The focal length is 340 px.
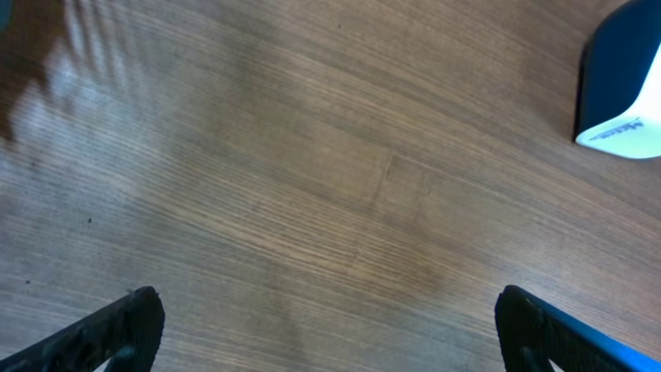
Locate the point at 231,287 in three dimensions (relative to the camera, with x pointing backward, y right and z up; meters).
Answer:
(-0.215, -0.064, -0.065)

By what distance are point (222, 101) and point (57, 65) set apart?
3.88 inches

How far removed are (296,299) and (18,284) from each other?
0.523 feet

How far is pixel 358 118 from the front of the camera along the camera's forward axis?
24.8 cm

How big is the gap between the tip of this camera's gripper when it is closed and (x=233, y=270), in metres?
0.138

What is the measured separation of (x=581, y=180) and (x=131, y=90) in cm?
36.3

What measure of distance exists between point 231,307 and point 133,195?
0.305ft

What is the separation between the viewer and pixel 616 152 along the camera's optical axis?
0.973ft

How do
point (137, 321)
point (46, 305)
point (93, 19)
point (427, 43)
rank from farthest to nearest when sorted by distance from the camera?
point (427, 43)
point (93, 19)
point (46, 305)
point (137, 321)

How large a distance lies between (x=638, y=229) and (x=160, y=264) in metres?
0.400

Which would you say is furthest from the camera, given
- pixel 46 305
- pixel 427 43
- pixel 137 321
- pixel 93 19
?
pixel 427 43

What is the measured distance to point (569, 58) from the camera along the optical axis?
0.305m

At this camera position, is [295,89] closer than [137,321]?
No

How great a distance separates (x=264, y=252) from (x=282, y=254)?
0.038 feet

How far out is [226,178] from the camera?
22.1 cm

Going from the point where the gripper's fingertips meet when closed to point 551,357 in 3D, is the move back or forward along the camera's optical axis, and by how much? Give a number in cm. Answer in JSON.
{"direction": "back", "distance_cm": 2.3}

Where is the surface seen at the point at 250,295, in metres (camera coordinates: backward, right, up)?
(-0.217, -0.053, -0.070)

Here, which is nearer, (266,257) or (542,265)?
(266,257)

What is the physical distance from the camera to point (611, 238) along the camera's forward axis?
0.296m

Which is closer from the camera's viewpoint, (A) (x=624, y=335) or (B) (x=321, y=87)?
(B) (x=321, y=87)

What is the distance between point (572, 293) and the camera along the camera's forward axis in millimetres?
280

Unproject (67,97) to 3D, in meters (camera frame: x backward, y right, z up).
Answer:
(-0.203, -0.162, 0.055)

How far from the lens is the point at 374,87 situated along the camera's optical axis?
0.254m

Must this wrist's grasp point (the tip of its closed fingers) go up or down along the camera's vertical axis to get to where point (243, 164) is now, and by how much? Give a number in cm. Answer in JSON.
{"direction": "up", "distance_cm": 4.9}

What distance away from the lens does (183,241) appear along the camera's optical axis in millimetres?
211

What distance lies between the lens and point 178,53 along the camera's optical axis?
0.726 ft

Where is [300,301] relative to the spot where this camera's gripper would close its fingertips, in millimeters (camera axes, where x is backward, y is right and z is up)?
(-130, -20, -43)
